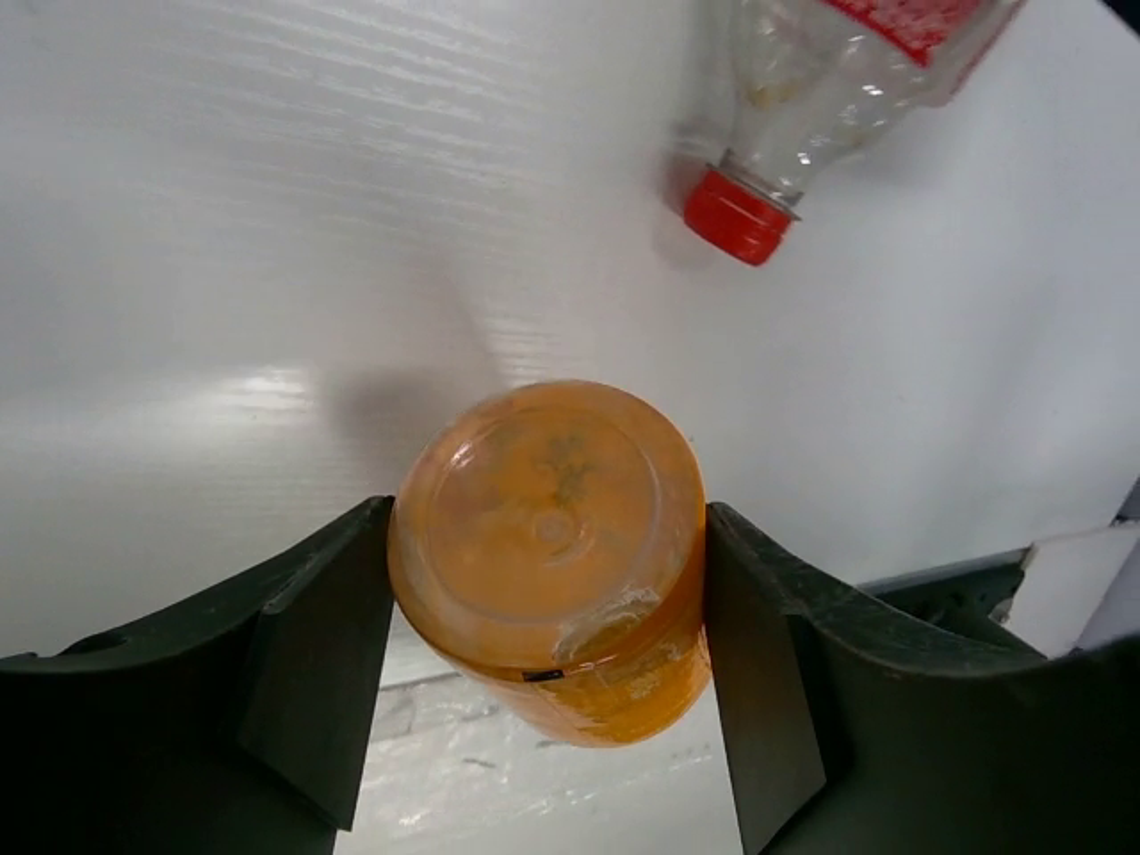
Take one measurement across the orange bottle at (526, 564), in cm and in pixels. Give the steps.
Physical size: about 5.8 cm
Endpoints: (391, 568), (702, 561)
Size in pixels = sqrt((702 - 391)^2 + (568 - 561)^2) = 311 px
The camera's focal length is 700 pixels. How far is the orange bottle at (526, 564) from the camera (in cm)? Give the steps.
Depth = focal length * physical size / size in pixels = 700 * 5.8 / 311 = 13.1 cm
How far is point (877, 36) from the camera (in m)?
0.16
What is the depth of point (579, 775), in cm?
33.1
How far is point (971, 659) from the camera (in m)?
0.06
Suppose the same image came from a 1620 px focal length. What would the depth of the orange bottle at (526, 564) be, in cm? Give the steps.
Depth = focal length * physical size / size in pixels = 1620 * 5.8 / 311 = 30.2 cm
